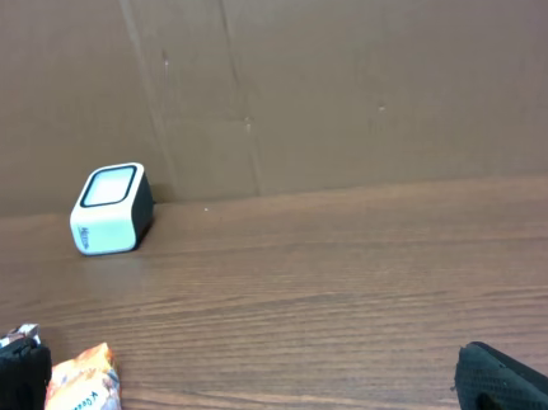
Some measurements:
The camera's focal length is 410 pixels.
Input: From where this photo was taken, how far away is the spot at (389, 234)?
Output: The spot at (389, 234) sits about 485 mm away.
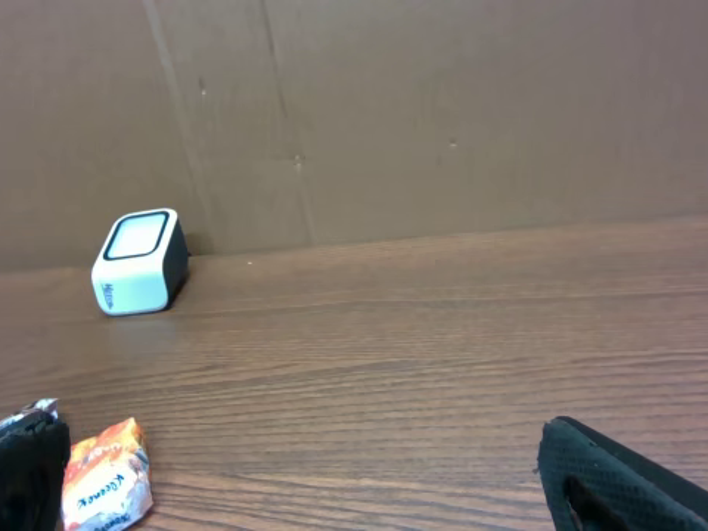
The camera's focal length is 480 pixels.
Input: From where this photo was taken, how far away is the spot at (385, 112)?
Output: The spot at (385, 112) sits about 567 mm away.
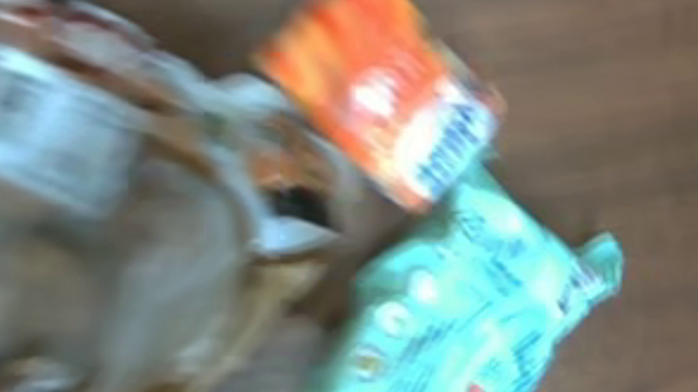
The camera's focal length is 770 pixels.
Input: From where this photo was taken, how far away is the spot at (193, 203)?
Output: The spot at (193, 203) sits about 245 mm away.
